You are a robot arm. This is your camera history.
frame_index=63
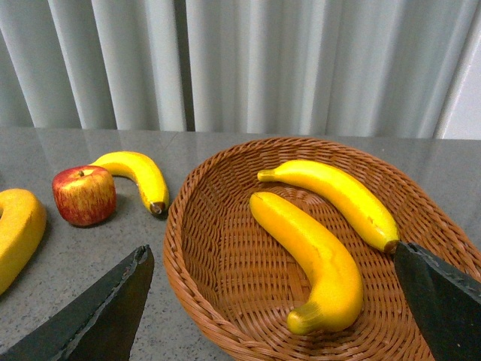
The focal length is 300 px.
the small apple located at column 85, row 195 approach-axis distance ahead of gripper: 21 centimeters
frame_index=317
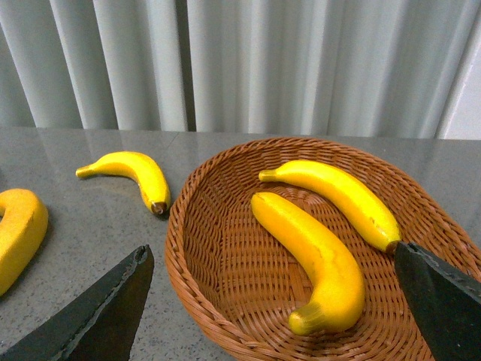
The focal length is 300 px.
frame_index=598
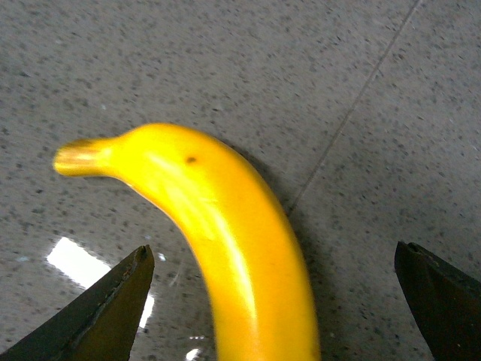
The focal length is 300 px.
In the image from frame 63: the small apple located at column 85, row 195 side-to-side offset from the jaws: 18 centimeters left
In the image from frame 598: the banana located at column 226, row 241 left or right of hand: left
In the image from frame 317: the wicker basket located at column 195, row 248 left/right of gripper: left
